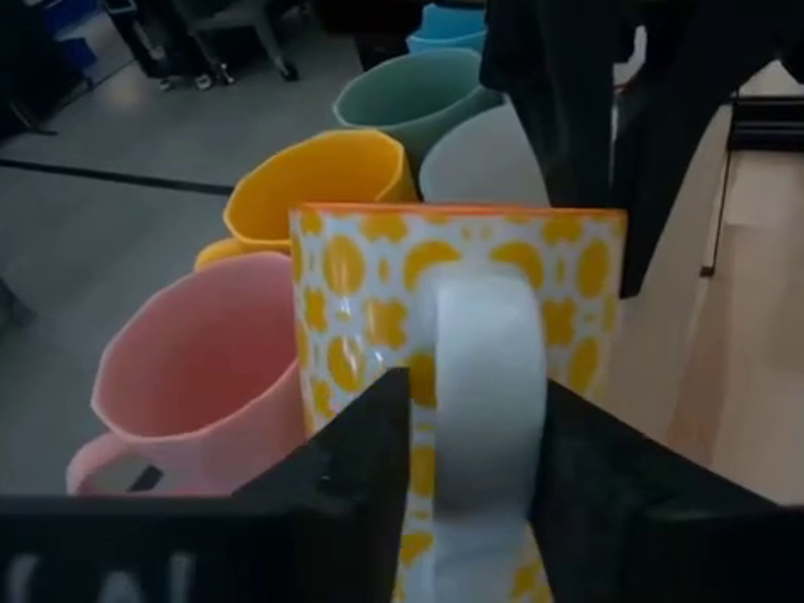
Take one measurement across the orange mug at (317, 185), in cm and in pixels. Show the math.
True size ≈ 8.8 cm
Edges: (225, 223), (405, 151)
Size in pixels = √((405 − 225)² + (223 − 151)²) = 194 px
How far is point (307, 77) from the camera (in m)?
3.385
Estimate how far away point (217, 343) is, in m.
0.230
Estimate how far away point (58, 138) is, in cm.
390.0
